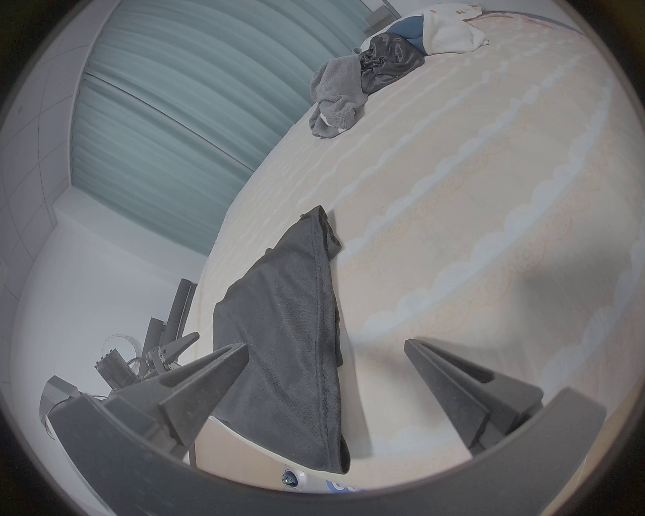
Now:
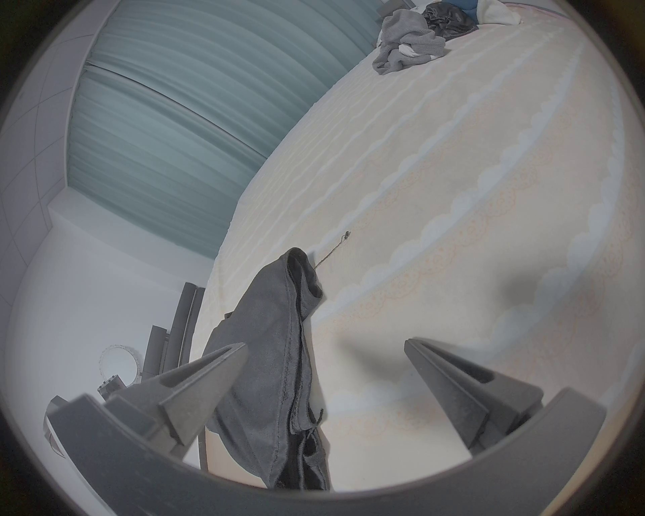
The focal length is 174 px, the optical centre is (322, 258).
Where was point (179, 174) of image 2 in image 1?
[175, 181]
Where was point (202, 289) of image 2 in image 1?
[195, 285]
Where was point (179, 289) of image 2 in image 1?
[175, 284]
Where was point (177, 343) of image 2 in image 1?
[172, 334]
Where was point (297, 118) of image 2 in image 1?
[281, 133]
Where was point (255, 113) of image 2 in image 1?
[241, 128]
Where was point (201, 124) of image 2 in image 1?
[192, 137]
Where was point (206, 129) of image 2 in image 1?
[197, 142]
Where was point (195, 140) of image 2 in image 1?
[187, 152]
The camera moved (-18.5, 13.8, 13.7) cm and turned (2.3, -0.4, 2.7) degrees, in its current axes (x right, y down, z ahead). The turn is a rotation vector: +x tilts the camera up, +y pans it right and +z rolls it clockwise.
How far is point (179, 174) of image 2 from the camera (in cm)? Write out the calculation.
In image 1: (175, 181)
Lens distortion: too large to triangulate
Depth ≈ 128.5 cm
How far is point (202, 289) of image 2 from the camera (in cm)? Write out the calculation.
In image 1: (195, 285)
Lens distortion: too large to triangulate
Depth ≈ 191.9 cm
